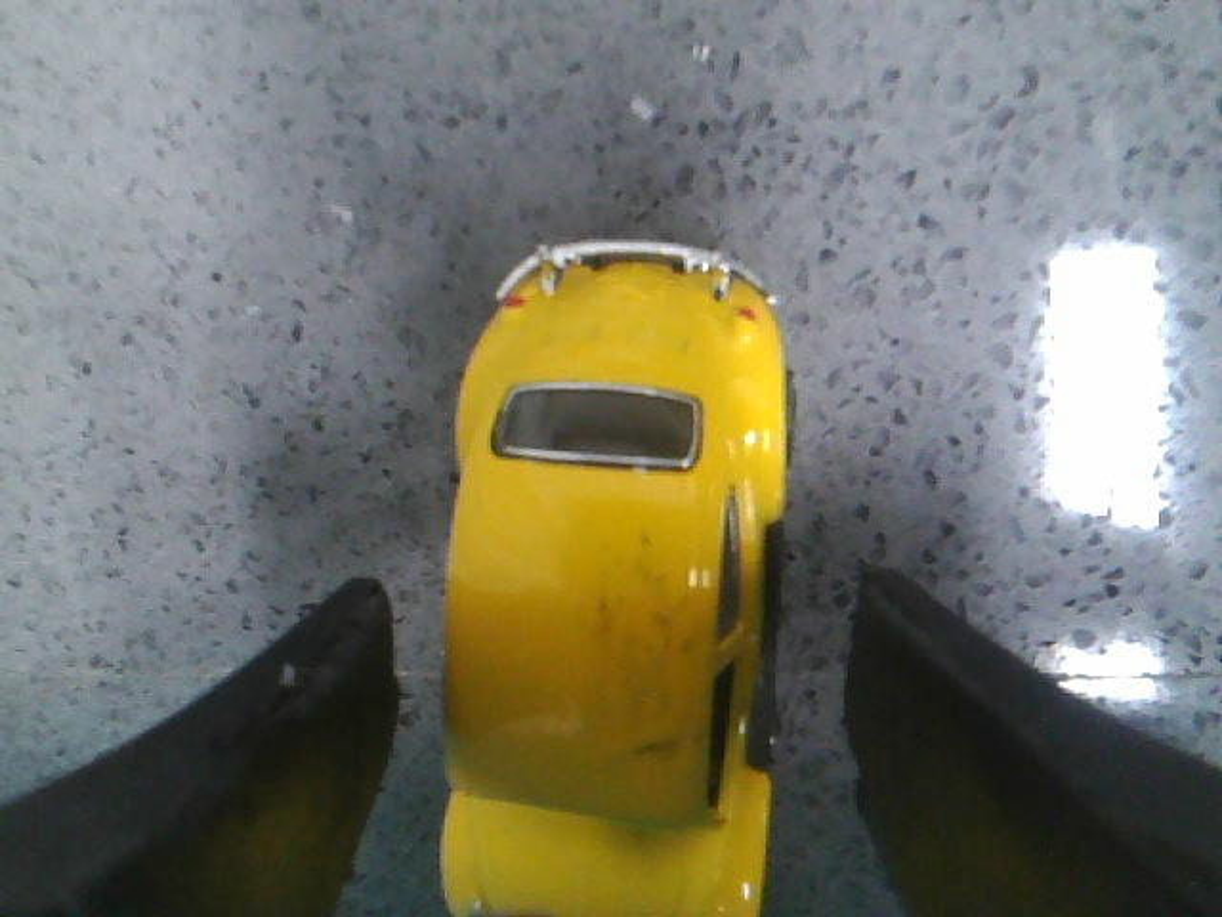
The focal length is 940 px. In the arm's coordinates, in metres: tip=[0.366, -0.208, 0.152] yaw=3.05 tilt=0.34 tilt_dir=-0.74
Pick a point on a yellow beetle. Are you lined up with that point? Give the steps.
Yellow beetle: pixel (625, 400)
Spot straight below the gripper: (609, 688)
Error right in the picture ≈ 0.002 m
Error up in the picture ≈ 0.036 m
Picture right, in the arm's axes = (cos(yaw), sin(yaw)) = (cos(3.05), sin(3.05)) = (-0.996, 0.091)
Picture up, in the arm's axes = (-sin(yaw), cos(yaw)) = (-0.091, -0.996)
Move = error right * picture right + error up * picture up = 0.002 * (-0.996, 0.091) + 0.036 * (-0.091, -0.996) = (-0.005, -0.036) m
Goal = tip + move = (0.366, -0.208) + (-0.005, -0.036) = (0.361, -0.244) m
Distance to move = sqrt((-0.005)^2 + (-0.036)^2) = 0.036 m
Lined up (within 0.02 m)? 0.036 >= 0.02, so no
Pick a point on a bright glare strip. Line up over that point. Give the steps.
Bright glare strip: pixel (1104, 344)
Spot straight below the gripper: (609, 688)
Error right in the picture ≈ 0.057 m
Error up in the picture ≈ 0.043 m
Picture right, in the arm's axes = (cos(yaw), sin(yaw)) = (cos(3.05), sin(3.05)) = (-0.996, 0.091)
Picture up, in the arm's axes = (-sin(yaw), cos(yaw)) = (-0.091, -0.996)
Move = error right * picture right + error up * picture up = 0.057 * (-0.996, 0.091) + 0.043 * (-0.091, -0.996) = (-0.061, -0.038) m
Goal = tip + move = (0.366, -0.208) + (-0.061, -0.038) = (0.305, -0.246) m
Distance to move = sqrt((-0.061)^2 + (-0.038)^2) = 0.072 m
Lined up before the move (within 0.02 m)? 0.072 >= 0.02, so no
